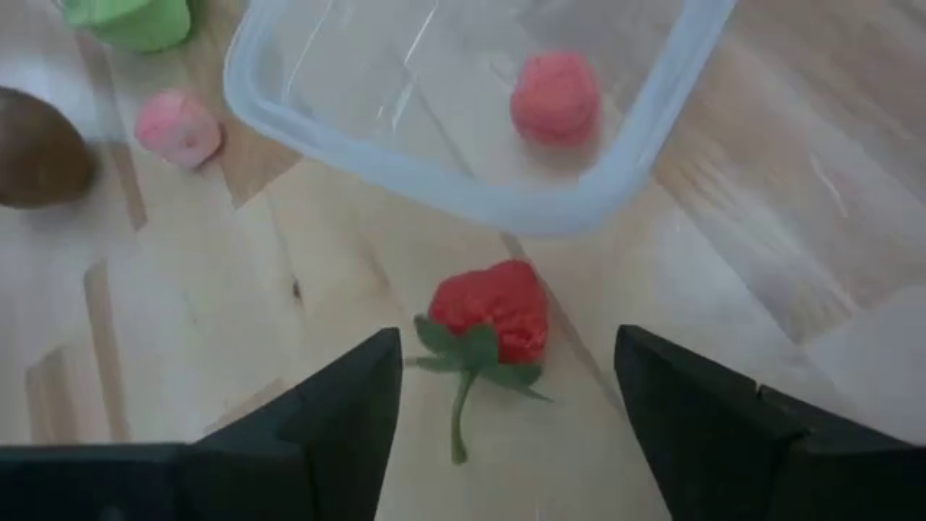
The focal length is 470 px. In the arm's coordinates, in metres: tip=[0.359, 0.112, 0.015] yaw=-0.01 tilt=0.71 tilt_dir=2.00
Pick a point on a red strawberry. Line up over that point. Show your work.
Red strawberry: at (492, 307)
Spot straight below the gripper: (520, 347)
Offset right in the picture ≈ -0.006 m
Offset up in the picture ≈ 0.010 m
Picture right, in the arm's axes = (cos(yaw), sin(yaw)) = (cos(-0.01), sin(-0.01)) = (1.000, -0.010)
Picture up, in the arm's axes = (-sin(yaw), cos(yaw)) = (0.010, 1.000)
Move = offset right · picture right + offset up · picture up = -0.006 · (1.000, -0.010) + 0.010 · (0.010, 1.000) = (-0.006, 0.010) m
Target = tip + move = (0.359, 0.112) + (-0.006, 0.010) = (0.353, 0.122) m
Length of the move = √((-0.006)² + 0.010²) = 0.012 m
Lined up to begin with (within 0.02 m)? 0.012 < 0.02, so yes
